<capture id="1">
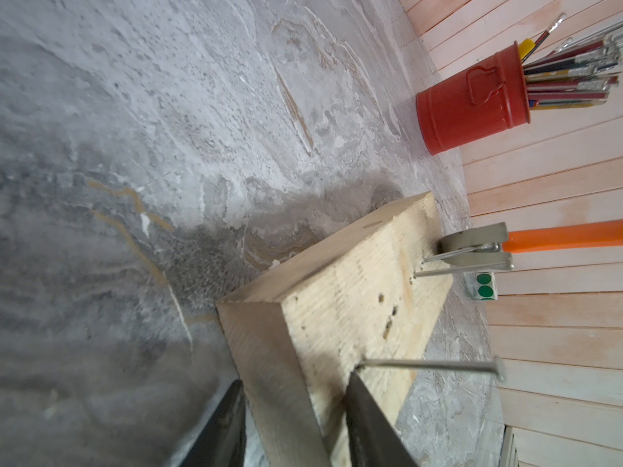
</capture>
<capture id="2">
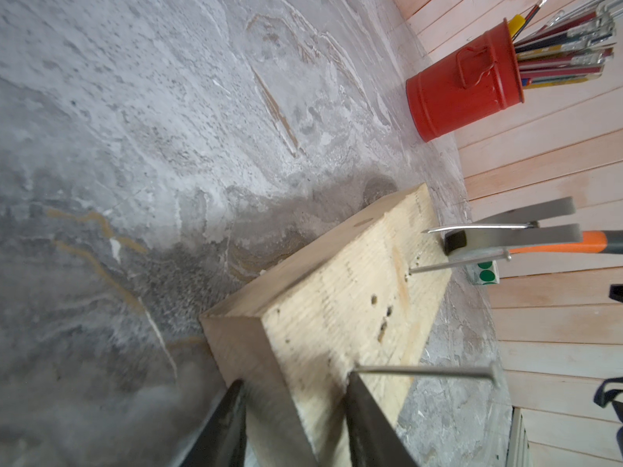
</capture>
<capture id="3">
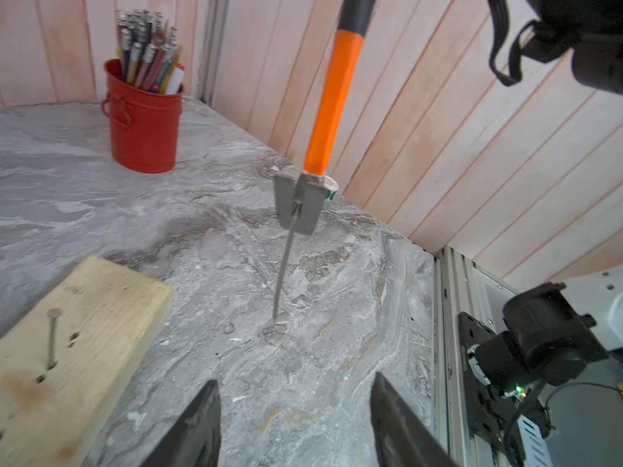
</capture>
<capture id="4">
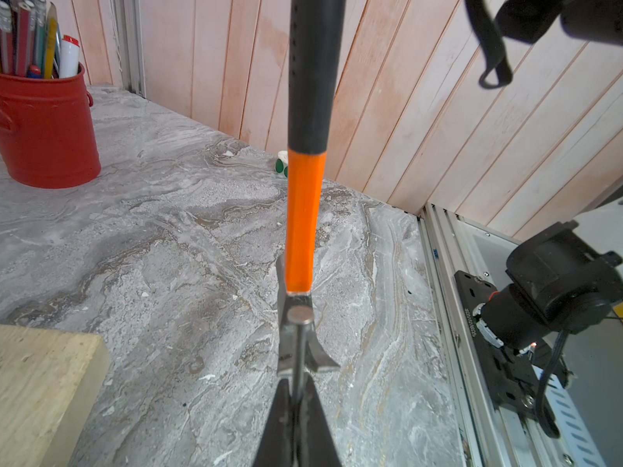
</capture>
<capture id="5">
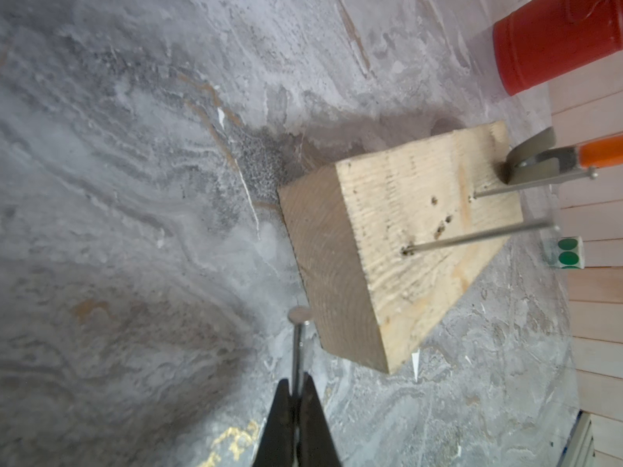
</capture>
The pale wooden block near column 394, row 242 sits 10.8 cm from the camera.
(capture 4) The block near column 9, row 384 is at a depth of 13.7 cm.
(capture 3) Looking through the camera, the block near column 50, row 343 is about 16.2 cm away.
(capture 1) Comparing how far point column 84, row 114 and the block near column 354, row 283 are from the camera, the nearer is point column 84, row 114.
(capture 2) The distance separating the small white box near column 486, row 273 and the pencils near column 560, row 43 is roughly 36.2 cm.
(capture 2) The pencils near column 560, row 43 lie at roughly 27.9 cm from the camera.
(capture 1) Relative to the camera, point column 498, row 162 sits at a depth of 64.5 cm.
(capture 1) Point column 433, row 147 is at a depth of 39.7 cm.
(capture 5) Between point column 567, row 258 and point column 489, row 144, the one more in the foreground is point column 489, row 144.
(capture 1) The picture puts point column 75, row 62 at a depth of 7.9 cm.
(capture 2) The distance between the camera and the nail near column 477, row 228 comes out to 22.2 cm.
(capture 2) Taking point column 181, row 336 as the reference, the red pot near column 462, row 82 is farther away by 23.7 cm.
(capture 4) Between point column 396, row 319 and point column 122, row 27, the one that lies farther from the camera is point column 122, row 27.
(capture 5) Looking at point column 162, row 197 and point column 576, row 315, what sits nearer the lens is point column 162, row 197.
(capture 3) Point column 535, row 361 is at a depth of 32.6 cm.
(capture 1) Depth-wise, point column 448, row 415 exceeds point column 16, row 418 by 24.0 cm.
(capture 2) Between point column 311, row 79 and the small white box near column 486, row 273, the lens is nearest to point column 311, row 79.
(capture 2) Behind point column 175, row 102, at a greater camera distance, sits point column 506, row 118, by 51.3 cm.
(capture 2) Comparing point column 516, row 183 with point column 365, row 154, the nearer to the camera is point column 365, row 154.
